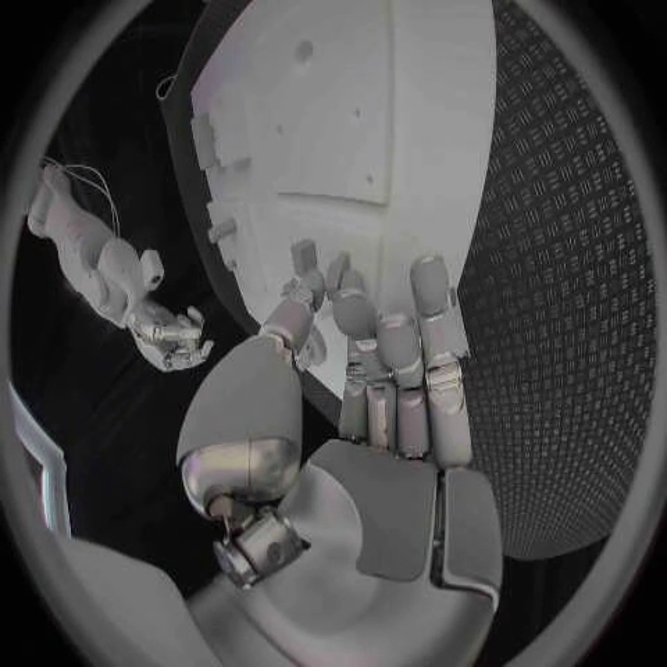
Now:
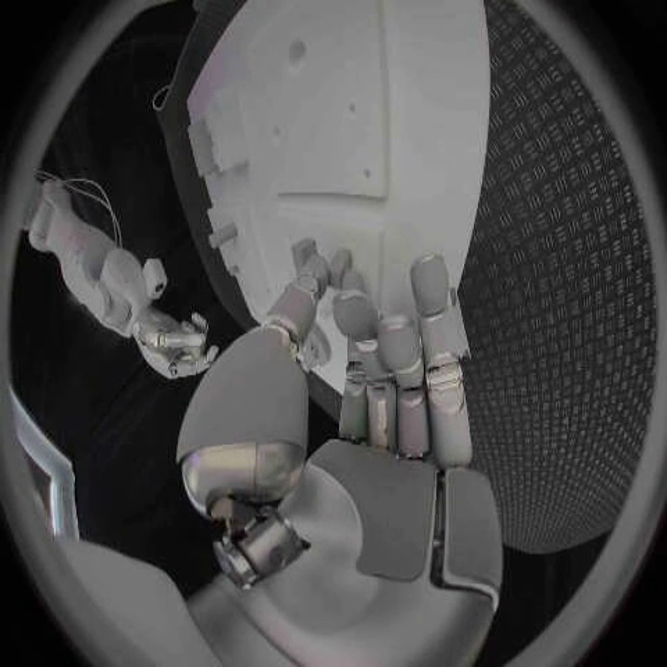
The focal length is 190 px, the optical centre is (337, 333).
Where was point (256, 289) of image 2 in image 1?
[253, 286]
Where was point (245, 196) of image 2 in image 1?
[246, 193]
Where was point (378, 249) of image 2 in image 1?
[378, 254]
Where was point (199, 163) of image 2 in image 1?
[200, 156]
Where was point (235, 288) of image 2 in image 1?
[232, 284]
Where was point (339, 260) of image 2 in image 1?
[339, 262]
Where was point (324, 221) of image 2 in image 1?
[325, 223]
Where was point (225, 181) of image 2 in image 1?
[227, 176]
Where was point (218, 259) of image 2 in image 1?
[216, 253]
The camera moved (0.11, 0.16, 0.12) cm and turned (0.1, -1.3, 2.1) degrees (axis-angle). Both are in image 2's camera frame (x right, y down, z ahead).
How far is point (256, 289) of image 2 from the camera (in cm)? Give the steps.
Match in image 1: (253, 286)
Lens distortion: too large to triangulate
Depth ≈ 30.1 cm
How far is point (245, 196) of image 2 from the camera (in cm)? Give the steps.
Match in image 1: (246, 193)
Lens distortion: too large to triangulate
Depth ≈ 18.8 cm
